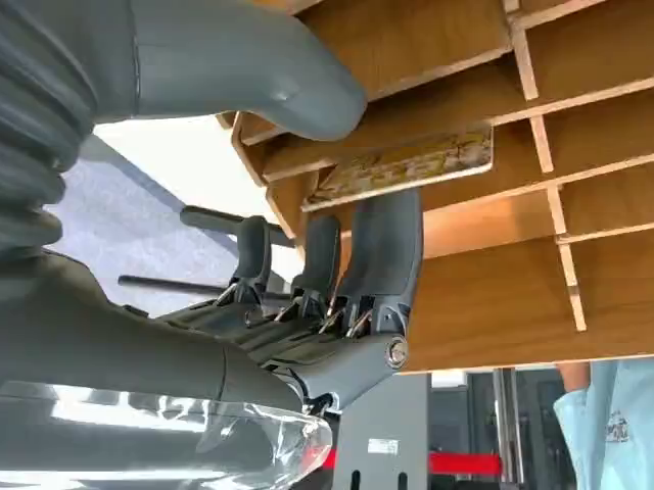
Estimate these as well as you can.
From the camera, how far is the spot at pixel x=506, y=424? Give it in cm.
118.6 centimeters, roughly.
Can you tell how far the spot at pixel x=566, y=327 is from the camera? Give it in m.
Around 0.188 meters.
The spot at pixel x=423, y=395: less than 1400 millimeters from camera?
yep
